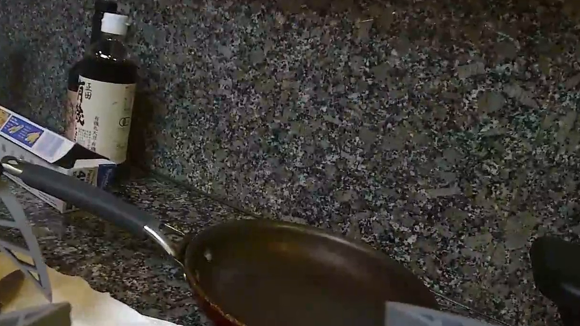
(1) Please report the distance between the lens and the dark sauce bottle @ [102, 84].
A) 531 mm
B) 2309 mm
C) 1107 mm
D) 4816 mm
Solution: A
